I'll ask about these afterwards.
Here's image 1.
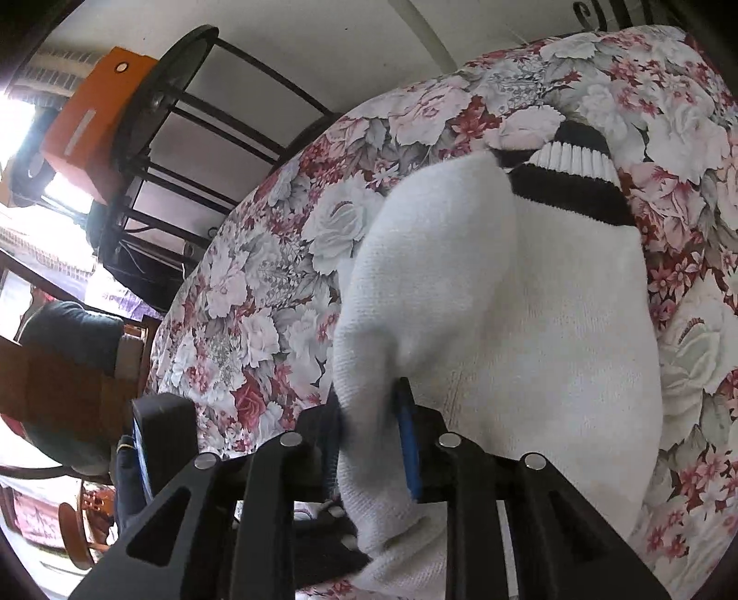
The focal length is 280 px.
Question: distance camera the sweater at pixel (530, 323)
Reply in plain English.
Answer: 14.0 cm from the camera.

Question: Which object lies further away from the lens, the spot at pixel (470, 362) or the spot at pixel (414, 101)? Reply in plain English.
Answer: The spot at pixel (414, 101), I'd say.

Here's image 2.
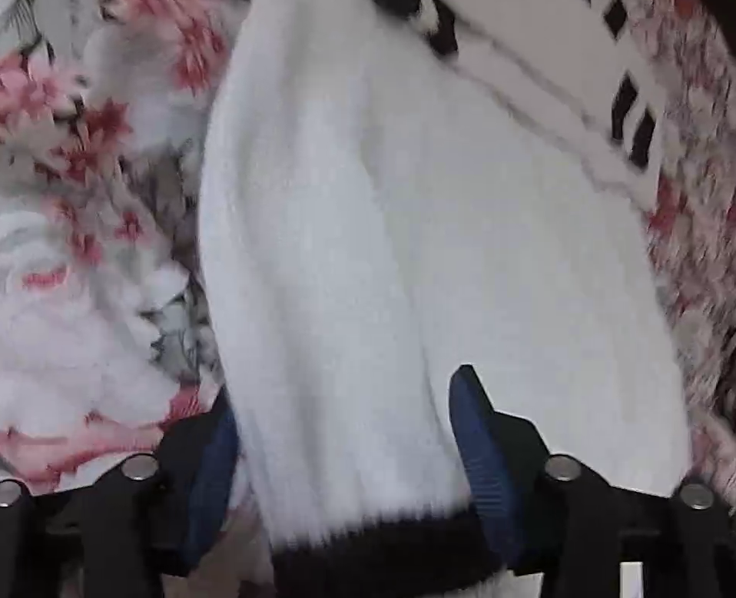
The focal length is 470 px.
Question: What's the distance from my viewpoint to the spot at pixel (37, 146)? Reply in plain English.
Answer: The depth is 12.6 cm.

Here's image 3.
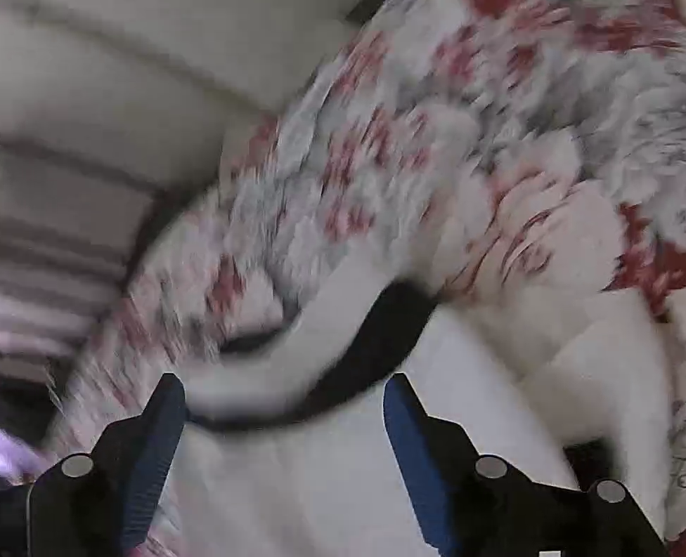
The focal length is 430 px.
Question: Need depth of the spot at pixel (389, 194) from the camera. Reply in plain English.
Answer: The camera is 24.1 cm from the spot at pixel (389, 194).

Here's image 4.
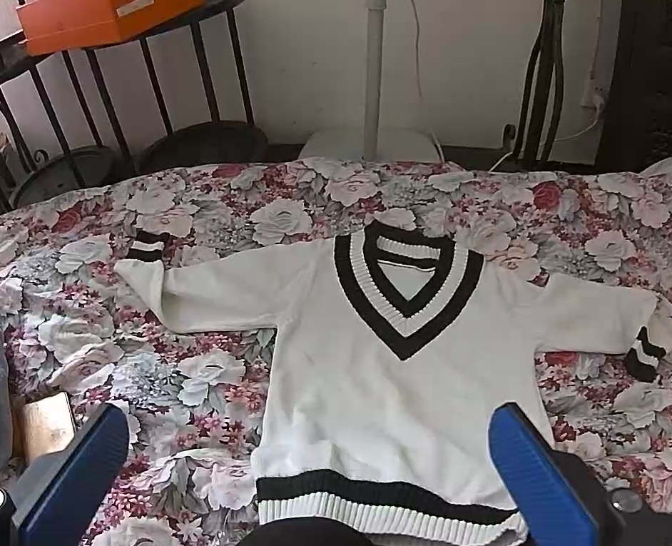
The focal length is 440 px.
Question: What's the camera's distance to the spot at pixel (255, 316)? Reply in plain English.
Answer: About 61.7 cm.

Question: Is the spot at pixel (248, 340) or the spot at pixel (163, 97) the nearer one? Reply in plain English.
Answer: The closer one is the spot at pixel (248, 340).

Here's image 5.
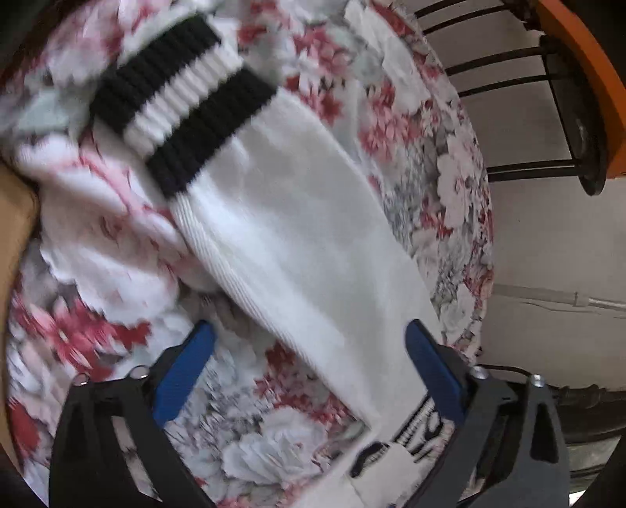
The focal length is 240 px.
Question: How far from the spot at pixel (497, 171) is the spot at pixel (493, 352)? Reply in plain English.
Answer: Around 67.7 cm, point to point.

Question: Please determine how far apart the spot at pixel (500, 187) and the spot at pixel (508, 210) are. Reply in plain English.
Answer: About 6.8 cm apart.

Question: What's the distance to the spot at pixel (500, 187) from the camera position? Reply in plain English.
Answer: Its depth is about 46.5 cm.

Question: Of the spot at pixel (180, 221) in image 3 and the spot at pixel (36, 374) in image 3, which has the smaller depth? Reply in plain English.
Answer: The spot at pixel (180, 221) in image 3 is closer.

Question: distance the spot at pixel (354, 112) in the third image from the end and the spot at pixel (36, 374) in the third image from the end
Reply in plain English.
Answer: Estimated: 128.6 cm.

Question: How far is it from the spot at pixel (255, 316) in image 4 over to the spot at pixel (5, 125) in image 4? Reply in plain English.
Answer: approx 100.5 cm

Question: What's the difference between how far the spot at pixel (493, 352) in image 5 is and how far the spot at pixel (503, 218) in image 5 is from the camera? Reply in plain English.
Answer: My estimate is 18.3 cm.

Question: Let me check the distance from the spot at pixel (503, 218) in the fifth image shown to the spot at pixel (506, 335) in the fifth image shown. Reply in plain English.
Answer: It comes to 44.5 cm.

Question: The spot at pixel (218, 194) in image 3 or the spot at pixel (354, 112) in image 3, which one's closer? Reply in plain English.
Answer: It's the spot at pixel (354, 112) in image 3.

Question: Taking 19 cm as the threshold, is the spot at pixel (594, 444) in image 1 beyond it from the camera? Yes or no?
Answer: No.

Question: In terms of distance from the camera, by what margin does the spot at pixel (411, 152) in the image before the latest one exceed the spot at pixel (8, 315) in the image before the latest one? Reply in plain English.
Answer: Estimated 55.6 cm.

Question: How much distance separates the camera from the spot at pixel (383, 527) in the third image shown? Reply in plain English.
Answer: I'd estimate 20.1 cm.

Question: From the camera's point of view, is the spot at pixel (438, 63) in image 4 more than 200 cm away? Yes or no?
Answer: No.

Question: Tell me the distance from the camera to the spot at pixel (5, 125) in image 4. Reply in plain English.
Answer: Its depth is about 93.3 cm.

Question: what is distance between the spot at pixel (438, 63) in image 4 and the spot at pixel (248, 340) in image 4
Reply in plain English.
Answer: ~86.4 cm

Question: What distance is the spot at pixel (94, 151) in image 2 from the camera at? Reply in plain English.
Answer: 14.0 cm or so.

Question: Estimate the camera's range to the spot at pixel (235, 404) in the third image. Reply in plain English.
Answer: Approximately 31.9 cm.

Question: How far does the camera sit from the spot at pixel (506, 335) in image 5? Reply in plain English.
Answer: The depth is 61.1 cm.

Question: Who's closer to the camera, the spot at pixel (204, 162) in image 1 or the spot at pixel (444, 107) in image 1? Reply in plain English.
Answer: That would be the spot at pixel (444, 107) in image 1.

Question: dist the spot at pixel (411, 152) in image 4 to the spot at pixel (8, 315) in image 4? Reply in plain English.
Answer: approx 94.1 cm

